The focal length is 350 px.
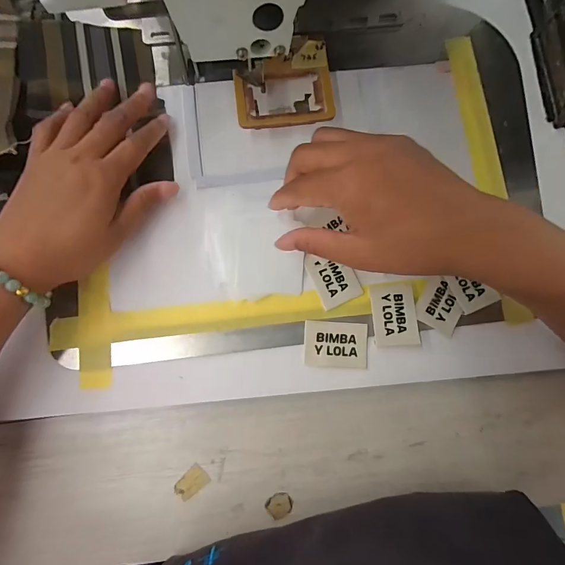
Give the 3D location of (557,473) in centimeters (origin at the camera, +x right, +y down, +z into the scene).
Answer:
(22.0, 15.3, 28.3)

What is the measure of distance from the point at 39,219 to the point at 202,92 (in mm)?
179

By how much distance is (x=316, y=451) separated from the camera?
0.281 m

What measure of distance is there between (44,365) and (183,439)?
121 mm

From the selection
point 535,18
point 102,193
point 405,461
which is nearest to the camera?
point 102,193

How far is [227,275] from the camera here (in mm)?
283

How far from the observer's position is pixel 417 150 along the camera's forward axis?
222mm

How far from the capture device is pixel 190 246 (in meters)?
0.289

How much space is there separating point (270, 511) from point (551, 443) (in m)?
0.233

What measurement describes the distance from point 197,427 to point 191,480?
3.8 cm

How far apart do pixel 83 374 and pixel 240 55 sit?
25.2 cm

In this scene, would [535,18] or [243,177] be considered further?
[535,18]

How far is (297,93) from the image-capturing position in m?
0.322

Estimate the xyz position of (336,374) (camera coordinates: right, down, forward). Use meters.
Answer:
(0.041, 0.071, 0.273)

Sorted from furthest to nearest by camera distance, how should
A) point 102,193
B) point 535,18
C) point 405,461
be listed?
point 535,18, point 405,461, point 102,193

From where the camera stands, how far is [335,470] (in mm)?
280

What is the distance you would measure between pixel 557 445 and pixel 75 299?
405 millimetres

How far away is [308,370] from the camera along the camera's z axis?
0.893ft

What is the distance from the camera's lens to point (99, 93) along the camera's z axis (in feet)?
0.937

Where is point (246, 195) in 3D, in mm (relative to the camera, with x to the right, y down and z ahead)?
(-30, -73, 299)

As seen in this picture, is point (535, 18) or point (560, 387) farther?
point (535, 18)

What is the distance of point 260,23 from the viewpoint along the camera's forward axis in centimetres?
21.0

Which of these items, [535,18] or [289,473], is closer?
[289,473]
